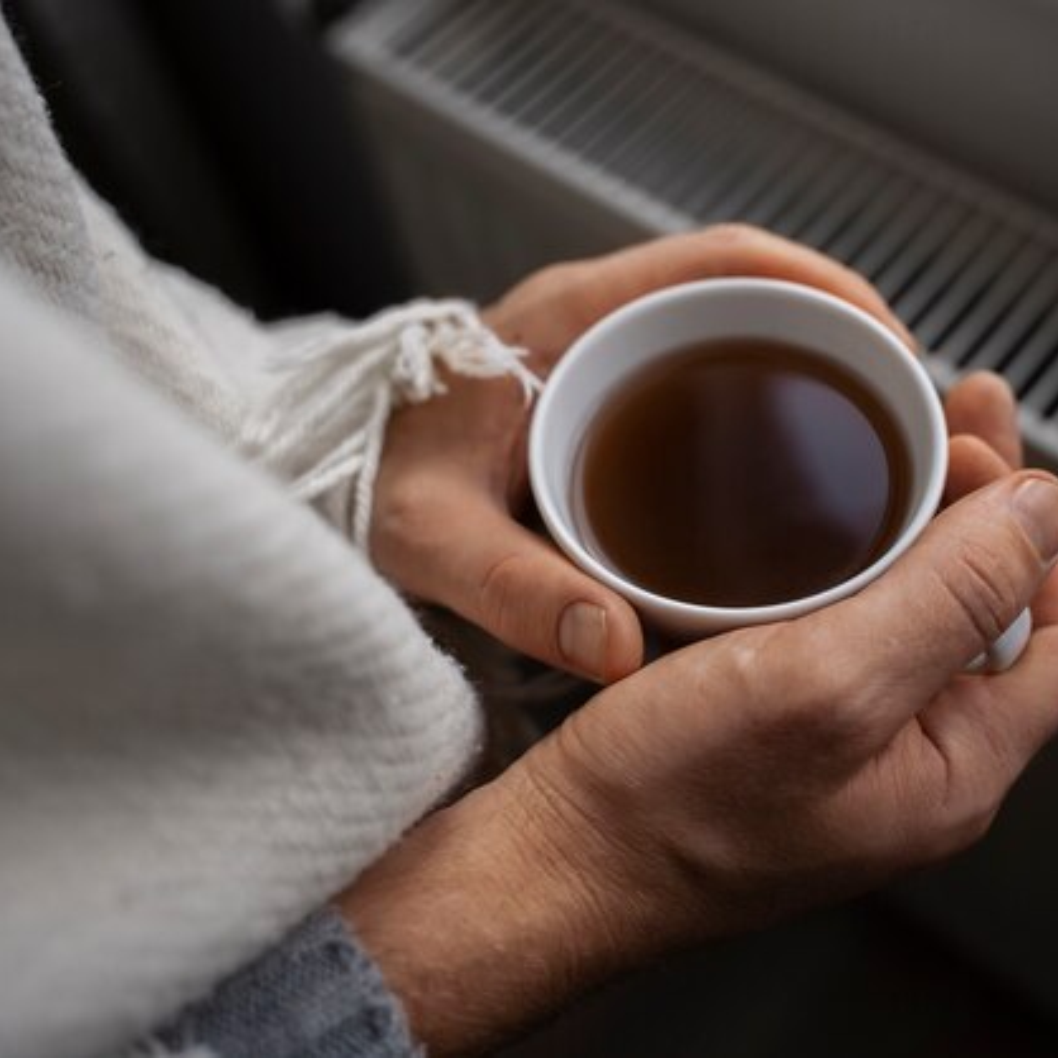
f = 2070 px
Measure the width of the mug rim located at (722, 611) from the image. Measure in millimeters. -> around 86 mm
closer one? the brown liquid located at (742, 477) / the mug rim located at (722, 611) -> the mug rim
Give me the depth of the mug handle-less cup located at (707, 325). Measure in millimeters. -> around 463 mm
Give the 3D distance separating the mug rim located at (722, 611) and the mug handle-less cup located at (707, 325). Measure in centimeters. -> around 7.6 cm
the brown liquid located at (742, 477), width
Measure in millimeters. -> around 76 mm
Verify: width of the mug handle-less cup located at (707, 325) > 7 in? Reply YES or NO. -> NO
